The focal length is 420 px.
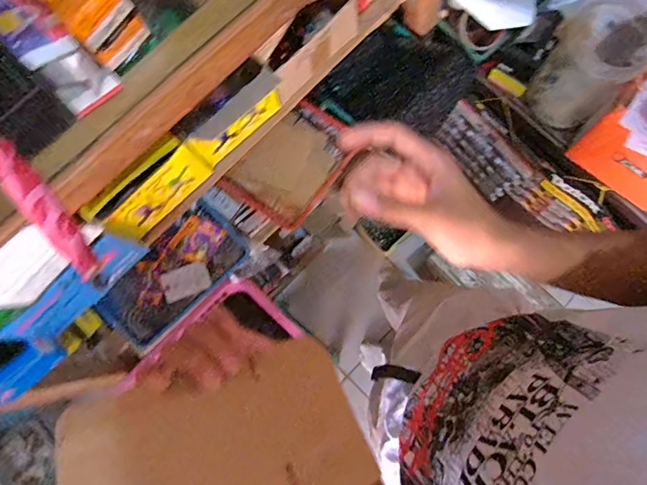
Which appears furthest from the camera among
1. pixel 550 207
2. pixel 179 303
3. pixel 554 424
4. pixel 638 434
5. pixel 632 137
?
pixel 550 207

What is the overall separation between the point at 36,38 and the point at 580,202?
1.007 meters

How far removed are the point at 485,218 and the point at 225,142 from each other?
18.06 inches

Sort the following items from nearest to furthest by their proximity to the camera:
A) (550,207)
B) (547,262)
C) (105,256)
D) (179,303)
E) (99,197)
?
(547,262) < (99,197) < (105,256) < (179,303) < (550,207)

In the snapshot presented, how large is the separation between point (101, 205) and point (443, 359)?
455mm

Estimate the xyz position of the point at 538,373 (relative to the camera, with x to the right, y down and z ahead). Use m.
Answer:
(0.173, 0.106, 0.327)

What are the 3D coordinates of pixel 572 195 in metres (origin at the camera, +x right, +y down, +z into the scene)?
(0.579, -0.108, 0.941)

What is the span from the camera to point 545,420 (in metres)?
0.273

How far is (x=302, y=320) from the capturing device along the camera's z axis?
143.4cm

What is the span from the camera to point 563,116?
0.804 meters

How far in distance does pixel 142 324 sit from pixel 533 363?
0.752 meters

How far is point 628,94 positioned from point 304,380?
771mm

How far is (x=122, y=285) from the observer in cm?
88.5

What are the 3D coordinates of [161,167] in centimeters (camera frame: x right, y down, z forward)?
(-21.2, -10.0, 58.3)

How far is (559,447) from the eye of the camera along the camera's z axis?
25.0 cm

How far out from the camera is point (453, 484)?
1.107ft

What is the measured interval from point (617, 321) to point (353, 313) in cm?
116.1

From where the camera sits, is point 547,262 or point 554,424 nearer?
point 554,424

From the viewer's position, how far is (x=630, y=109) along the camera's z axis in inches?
27.69

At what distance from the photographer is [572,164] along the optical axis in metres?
0.847

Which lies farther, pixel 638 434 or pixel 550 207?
pixel 550 207

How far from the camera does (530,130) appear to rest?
877 mm

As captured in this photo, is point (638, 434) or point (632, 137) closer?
point (638, 434)
